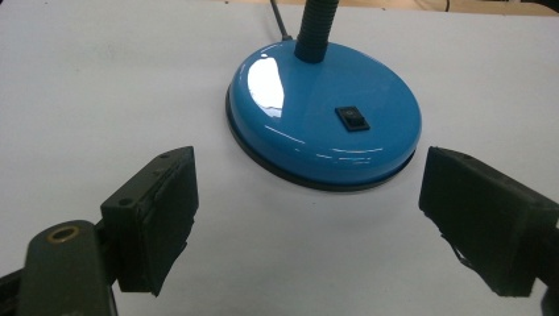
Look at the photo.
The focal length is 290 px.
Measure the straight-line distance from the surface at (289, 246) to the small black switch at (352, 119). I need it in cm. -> 8.5 centimetres
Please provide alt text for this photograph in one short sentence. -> A glossy blue base with a dark flexible neck stands on a white surface beyond two dark gripper jaws.
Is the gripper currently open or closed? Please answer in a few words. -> The gripper is open.
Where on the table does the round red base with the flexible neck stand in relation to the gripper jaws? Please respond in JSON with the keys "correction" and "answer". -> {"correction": "The round base is blue, not red.", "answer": "It stands beyond the gripper jaws, towards the top of the view."}
